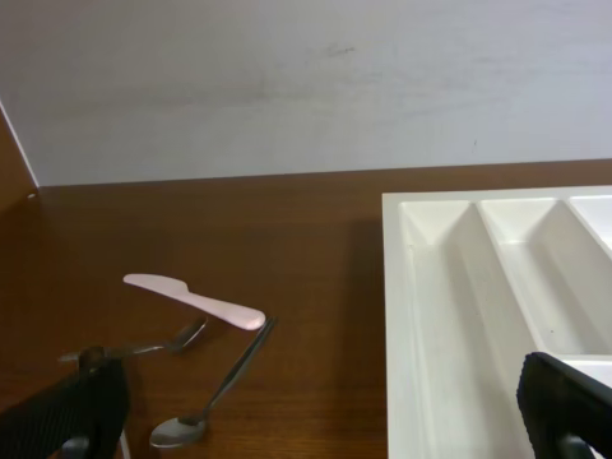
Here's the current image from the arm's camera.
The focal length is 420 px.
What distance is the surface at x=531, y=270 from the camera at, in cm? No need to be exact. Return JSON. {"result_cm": 37}
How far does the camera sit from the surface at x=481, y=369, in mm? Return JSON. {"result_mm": 289}
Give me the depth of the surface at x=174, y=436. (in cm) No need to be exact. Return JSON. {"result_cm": 27}
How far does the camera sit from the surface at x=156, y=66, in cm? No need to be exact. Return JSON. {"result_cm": 58}
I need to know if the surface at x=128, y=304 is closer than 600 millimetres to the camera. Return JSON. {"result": true}
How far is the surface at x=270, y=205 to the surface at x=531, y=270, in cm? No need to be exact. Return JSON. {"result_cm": 32}
